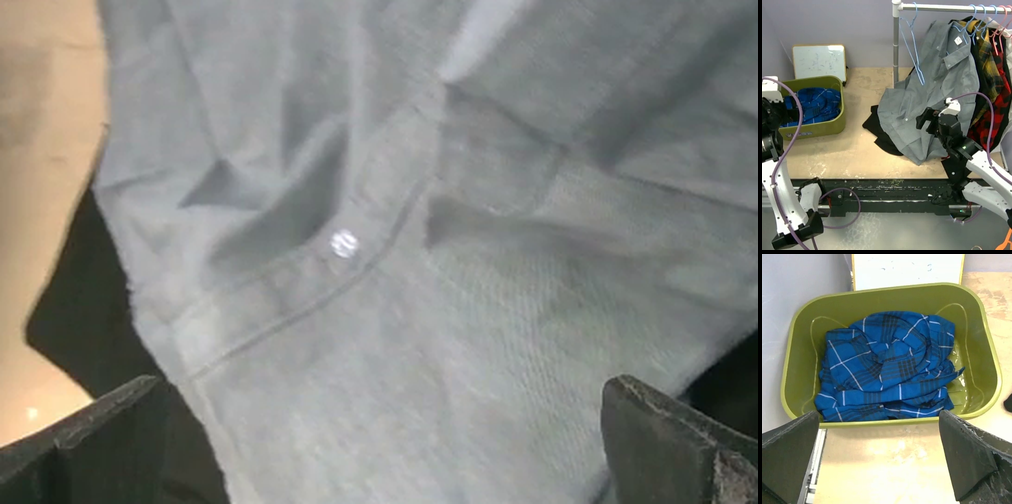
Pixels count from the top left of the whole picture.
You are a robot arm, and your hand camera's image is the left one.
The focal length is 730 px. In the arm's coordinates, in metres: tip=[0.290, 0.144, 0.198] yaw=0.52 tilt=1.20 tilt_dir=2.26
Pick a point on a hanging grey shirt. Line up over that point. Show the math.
Hanging grey shirt: at (382, 390)
Spot straight below the gripper: (488, 432)
Gap right in the picture ≈ -0.062 m
Gap up in the picture ≈ 0.027 m
Picture right, in the arm's axes = (cos(yaw), sin(yaw)) = (cos(0.52), sin(0.52)) = (0.868, 0.497)
Picture up, in the arm's axes = (-sin(yaw), cos(yaw)) = (-0.497, 0.868)
Move = gap right · picture right + gap up · picture up = -0.062 · (0.868, 0.497) + 0.027 · (-0.497, 0.868) = (-0.067, -0.007) m
Target = tip + move = (0.290, 0.144) + (-0.067, -0.007) = (0.223, 0.137) m
Length of the move = √((-0.067)² + (-0.007)²) = 0.067 m
Lined up before moving (within 0.02 m)? 0.067 ≥ 0.02, so no
